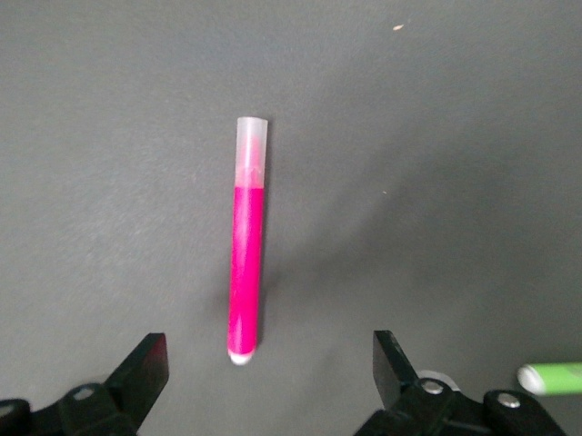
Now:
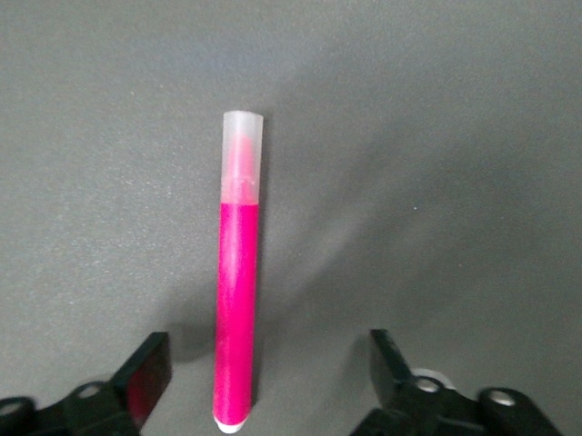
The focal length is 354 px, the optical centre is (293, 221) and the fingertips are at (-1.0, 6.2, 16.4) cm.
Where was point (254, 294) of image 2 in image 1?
[259, 256]
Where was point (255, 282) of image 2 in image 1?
[260, 246]
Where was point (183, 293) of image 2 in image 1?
[204, 256]
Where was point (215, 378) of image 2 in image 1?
[230, 322]
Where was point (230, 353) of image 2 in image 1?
[242, 299]
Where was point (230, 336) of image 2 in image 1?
[242, 287]
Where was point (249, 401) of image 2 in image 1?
[256, 338]
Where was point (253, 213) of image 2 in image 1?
[259, 194]
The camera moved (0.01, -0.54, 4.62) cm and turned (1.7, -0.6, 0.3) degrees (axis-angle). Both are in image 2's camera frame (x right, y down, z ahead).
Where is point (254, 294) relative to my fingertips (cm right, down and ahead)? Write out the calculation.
Same point in image 1: (259, 256)
Lens distortion: small
With the camera's turn undone = (259, 256) rotated by (-1.7, 0.6, -0.3) degrees = (263, 267)
Parallax in y = 267 - 294 = -27 px
Pixels from centre = 267 - 221 = 46 px
Depth = (focal length * move down - pixels from centre * move ahead) / parallax = (354 * (-0.54) - 46 * 4.62) / (-27) = (-191.16 - 212.52) / (-27) = -403.68 / (-27) = 15.0 cm
Right of the camera = (x - centre x) * depth / focal length = (254 - 293) * 15.0 / 354 = -1.7 cm
Down from the camera = (y - centre y) * depth / focal length = (294 - 221) * 15.0 / 354 = 3.1 cm
Offset = (right, down, depth) - fingertips = (-1.7, 3.1, 15.0) - (-1.0, 6.2, 16.4) = (-0.7, -3.1, -1.4) cm
Between the fingers? no
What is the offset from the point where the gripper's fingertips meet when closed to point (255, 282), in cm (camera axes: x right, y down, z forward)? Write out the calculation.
Same point in image 1: (260, 246)
Lens distortion: small
With the camera's turn undone = (260, 246) rotated by (-1.7, 0.6, -0.3) degrees = (264, 257)
Parallax in y = 257 - 282 = -25 px
Pixels from centre = 257 - 221 = 36 px
Depth = (focal length * move down - pixels from centre * move ahead) / parallax = (354 * (-0.54) - 36 * 4.62) / (-25) = (-191.16 - 166.32) / (-25) = -357.48 / (-25) = 14.3 cm
Right of the camera = (x - centre x) * depth / focal length = (255 - 293) * 14.3 / 354 = -1.5 cm
Down from the camera = (y - centre y) * depth / focal length = (282 - 221) * 14.3 / 354 = 2.5 cm
Offset = (right, down, depth) - fingertips = (-1.5, 2.5, 14.3) - (-1.0, 6.2, 16.4) = (-0.5, -3.7, -2.1) cm
Between the fingers? no
